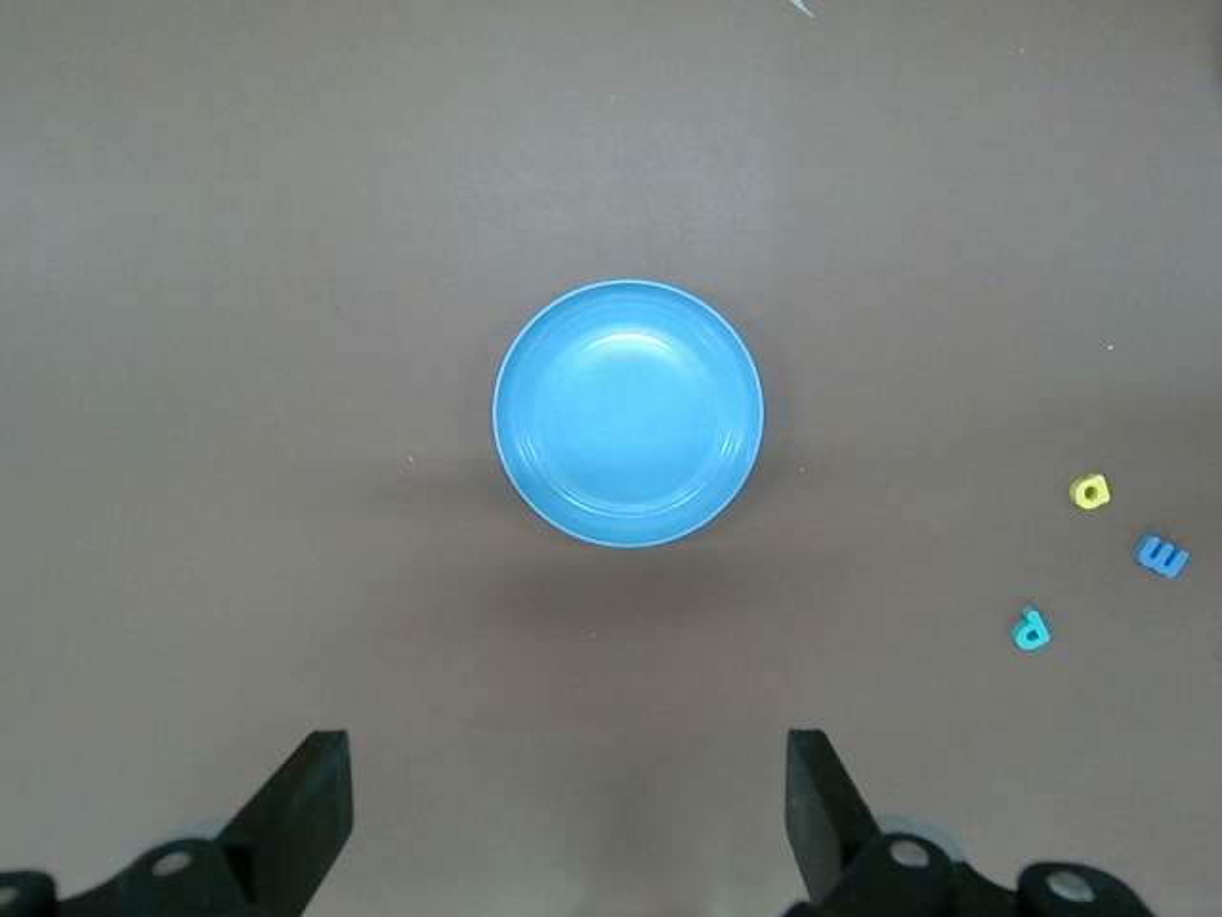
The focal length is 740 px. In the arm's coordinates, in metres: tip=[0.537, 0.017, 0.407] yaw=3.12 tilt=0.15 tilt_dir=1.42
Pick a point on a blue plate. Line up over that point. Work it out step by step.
Blue plate: pixel (631, 396)
Spot straight below the gripper: (613, 422)
Error right in the image ≈ 0.013 m
Error up in the image ≈ 0.019 m
Image right, in the arm's axes = (cos(yaw), sin(yaw)) = (cos(3.12), sin(3.12)) = (-1.000, 0.022)
Image up, in the arm's axes = (-sin(yaw), cos(yaw)) = (-0.022, -1.000)
Move = error right × image right + error up × image up = 0.013 × (-1.000, 0.022) + 0.019 × (-0.022, -1.000) = (-0.013, -0.019) m
New position = tip + move = (0.537, 0.017) + (-0.013, -0.019) = (0.524, -0.002) m
Length of the move = √((-0.013)² + (-0.019)²) = 0.023 m
Already lined up (within 0.02 m)? 0.023 ≥ 0.02, so no
